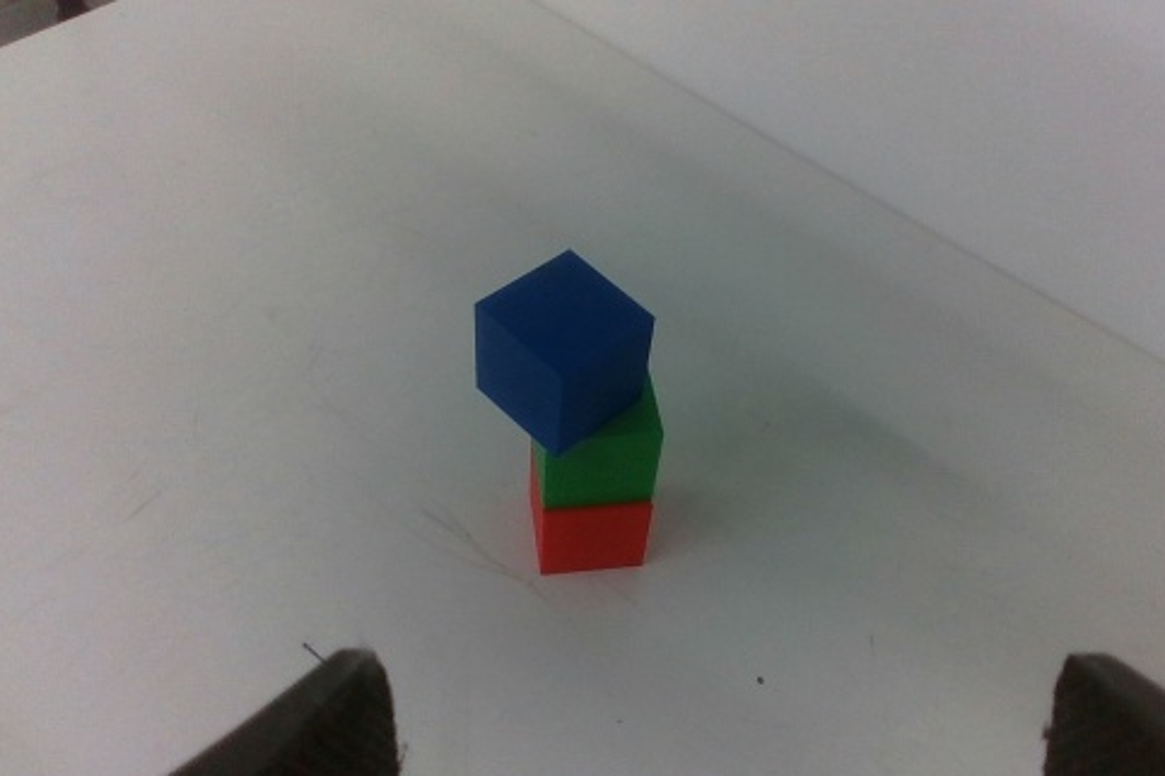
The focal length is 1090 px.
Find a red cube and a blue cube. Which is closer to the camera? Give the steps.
Red cube: at (594, 531), depth ≈ 50.0 cm
Blue cube: at (565, 345), depth ≈ 41.8 cm
Comparison: 41.8 < 50.0
Closer to the camera: blue cube
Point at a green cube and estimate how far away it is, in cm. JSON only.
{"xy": [606, 454], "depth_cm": 46.3}
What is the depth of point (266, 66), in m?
0.728
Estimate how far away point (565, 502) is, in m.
0.482
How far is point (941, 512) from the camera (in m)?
0.575
